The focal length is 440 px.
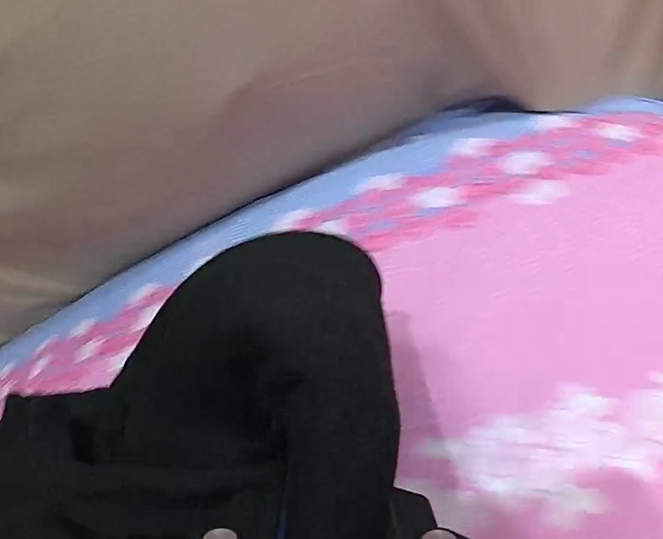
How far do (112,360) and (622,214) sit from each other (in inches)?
17.76

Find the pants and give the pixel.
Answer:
(278, 377)

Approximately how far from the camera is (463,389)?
20.7cm

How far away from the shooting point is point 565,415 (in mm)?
170

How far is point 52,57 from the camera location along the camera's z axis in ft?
1.045

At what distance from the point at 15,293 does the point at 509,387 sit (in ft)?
2.142

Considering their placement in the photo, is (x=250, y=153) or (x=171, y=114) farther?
(x=250, y=153)

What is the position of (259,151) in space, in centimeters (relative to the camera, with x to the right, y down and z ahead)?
(-7.4, -12.5, 44.8)

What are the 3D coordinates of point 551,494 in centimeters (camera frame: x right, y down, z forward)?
(9.0, 8.7, 14.4)

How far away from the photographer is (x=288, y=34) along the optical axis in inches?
14.20

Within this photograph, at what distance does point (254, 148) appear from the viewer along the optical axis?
443mm

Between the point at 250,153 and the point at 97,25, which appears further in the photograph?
the point at 250,153

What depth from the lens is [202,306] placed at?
186 millimetres

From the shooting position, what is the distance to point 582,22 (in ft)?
1.099

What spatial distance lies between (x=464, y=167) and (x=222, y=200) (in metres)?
0.264

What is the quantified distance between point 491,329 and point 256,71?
30.4 centimetres

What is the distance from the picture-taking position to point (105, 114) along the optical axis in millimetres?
367

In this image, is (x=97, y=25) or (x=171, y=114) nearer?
(x=97, y=25)
